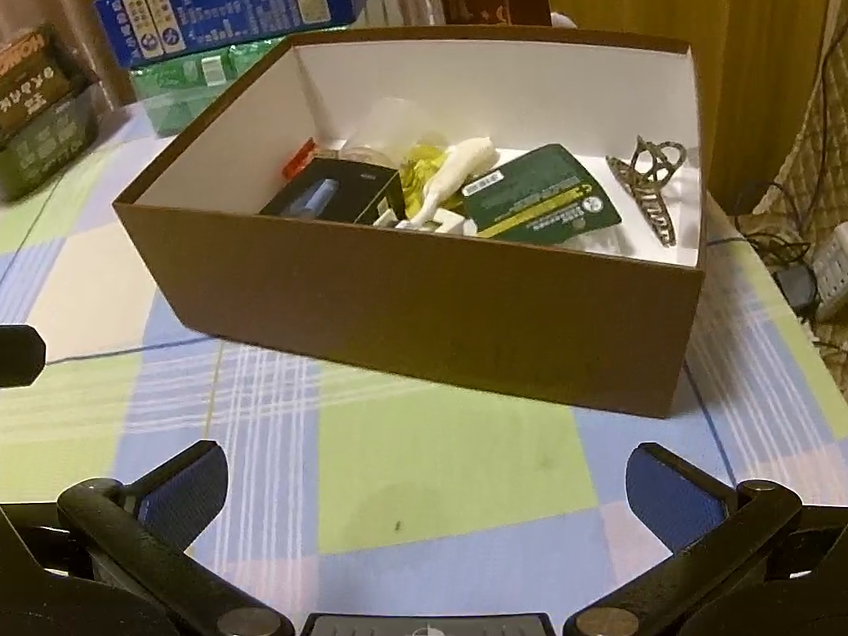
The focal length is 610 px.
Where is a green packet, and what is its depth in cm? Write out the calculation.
Location: (540, 198)
Opposite edges: (477, 226), (593, 179)
Size in pixels = √((593 − 477)² + (226 − 179)²) = 125 px
Physical size ≈ 8.8 cm
Depth = focal length × physical size / size in pixels = 610 × 8.8 / 125 = 42.9 cm
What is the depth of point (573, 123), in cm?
47.2
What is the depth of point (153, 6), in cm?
52.9
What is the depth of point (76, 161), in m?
0.653
